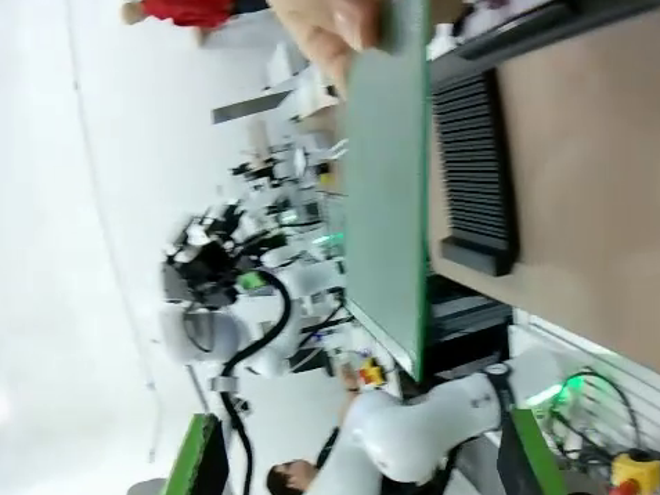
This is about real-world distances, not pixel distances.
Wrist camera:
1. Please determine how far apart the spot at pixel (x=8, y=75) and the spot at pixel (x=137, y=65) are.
1.23m
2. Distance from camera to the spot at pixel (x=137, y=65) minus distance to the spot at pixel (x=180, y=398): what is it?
-0.85m
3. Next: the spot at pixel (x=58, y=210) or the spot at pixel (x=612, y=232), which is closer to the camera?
the spot at pixel (x=612, y=232)
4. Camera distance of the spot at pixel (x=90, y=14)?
3.65m
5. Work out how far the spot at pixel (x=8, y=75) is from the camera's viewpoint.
3.61m
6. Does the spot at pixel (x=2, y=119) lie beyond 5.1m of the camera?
nope
